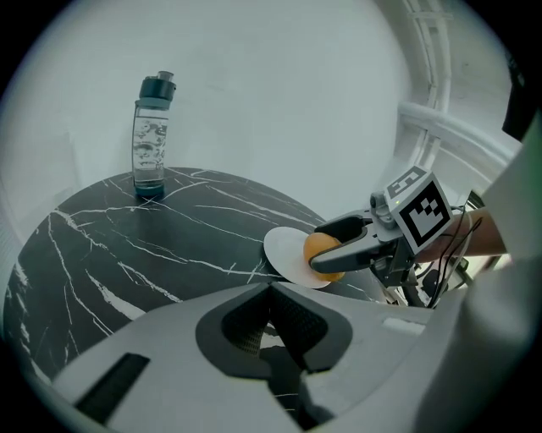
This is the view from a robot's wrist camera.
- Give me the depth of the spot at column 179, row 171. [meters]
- 0.390 m
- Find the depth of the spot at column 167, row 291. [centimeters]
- 11.0 cm
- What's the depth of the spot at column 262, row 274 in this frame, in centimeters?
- 18.2 cm
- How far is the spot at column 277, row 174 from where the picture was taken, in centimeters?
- 72.0 cm
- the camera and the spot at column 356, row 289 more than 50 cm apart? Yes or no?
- no
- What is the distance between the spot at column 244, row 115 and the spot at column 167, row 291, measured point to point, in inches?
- 26.3 in
